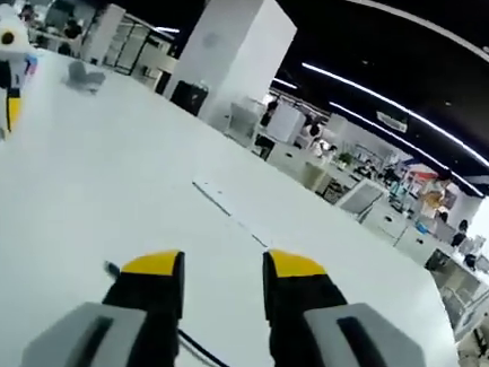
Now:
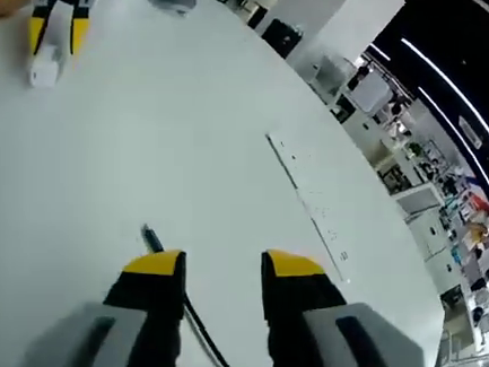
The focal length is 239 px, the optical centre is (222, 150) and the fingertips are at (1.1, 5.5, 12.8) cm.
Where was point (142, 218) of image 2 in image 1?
[100, 258]
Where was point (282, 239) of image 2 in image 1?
[235, 261]
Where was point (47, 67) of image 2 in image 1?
out of view
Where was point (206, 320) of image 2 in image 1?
[189, 332]
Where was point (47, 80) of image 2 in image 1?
out of view
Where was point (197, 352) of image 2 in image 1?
[190, 359]
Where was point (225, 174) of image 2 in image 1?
[163, 216]
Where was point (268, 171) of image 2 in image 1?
[200, 210]
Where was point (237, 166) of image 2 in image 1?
[172, 209]
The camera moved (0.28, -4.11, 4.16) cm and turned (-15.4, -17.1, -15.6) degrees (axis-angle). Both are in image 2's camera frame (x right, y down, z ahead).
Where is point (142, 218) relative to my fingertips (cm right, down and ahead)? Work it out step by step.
Same point in image 1: (100, 258)
Lens distortion: too large to triangulate
Depth: about 20.1 cm
Right of the camera: about -7.2 cm
Down from the camera: about 6.1 cm
Offset = (right, down, depth) - fingertips = (-7.2, 6.1, 20.1) - (1.1, 5.5, 12.8) = (-8.3, 0.6, 7.3) cm
Would closing now pinch that exact spot? no
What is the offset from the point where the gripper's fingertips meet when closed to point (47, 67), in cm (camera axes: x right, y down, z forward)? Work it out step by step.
Same point in image 1: out of view, so can't triangulate
Depth: about 20.4 cm
Right of the camera: about -19.6 cm
Down from the camera: about -9.4 cm
Offset = (right, down, depth) - fingertips = (-19.6, -9.4, 20.4) - (1.1, 5.5, 12.8) = (-20.7, -14.9, 7.6) cm
Would closing now pinch that exact spot? no
